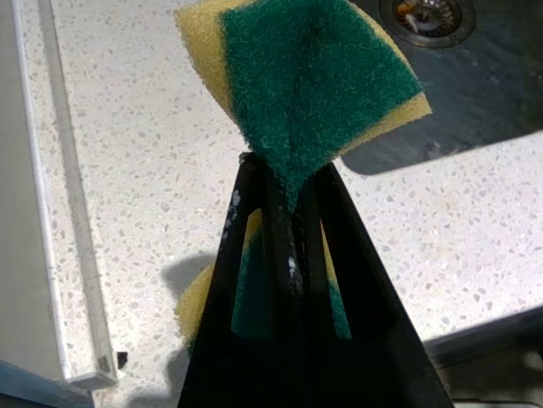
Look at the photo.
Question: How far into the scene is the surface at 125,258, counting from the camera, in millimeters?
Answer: About 310 millimeters.

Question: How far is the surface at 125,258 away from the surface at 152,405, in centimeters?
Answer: ~8.0 centimeters

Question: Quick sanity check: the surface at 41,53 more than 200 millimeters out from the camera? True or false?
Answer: True

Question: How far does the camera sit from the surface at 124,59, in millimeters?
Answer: The surface at 124,59 sits about 363 millimeters away.

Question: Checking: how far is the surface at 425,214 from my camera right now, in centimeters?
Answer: Close to 32.5 centimeters.

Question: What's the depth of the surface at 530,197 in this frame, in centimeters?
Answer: Looks like 33.6 centimeters.

